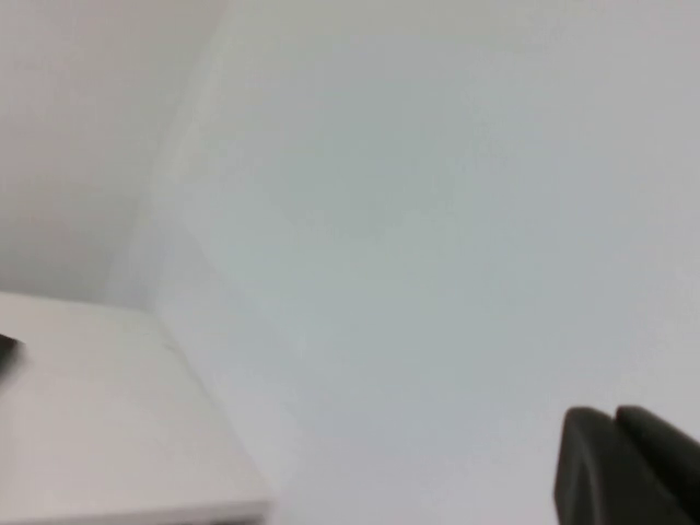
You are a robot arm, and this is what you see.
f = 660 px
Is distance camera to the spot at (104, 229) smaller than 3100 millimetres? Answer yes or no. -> Yes
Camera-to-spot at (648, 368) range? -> Approx. 595 millimetres
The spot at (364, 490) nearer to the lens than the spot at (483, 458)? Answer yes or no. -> No
